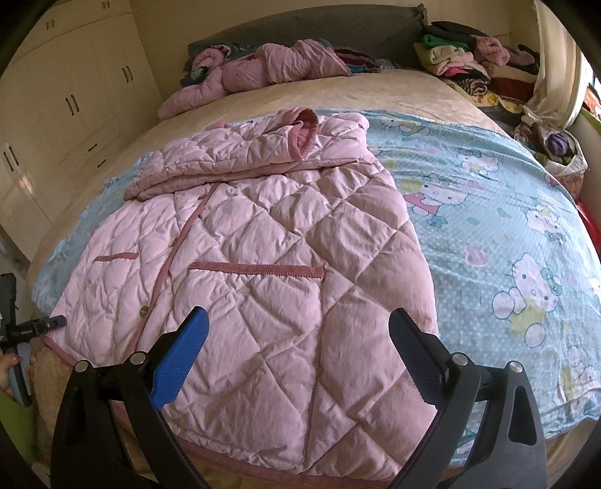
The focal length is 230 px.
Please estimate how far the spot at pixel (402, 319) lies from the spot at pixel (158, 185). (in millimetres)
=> ~433 millimetres
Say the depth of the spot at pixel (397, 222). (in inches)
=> ~8.2 inches
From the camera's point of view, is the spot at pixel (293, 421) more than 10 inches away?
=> nope
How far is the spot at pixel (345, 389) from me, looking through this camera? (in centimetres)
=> ~12.7 centimetres
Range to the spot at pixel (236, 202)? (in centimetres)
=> ~28.7 centimetres
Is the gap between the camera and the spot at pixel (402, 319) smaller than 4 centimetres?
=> nope
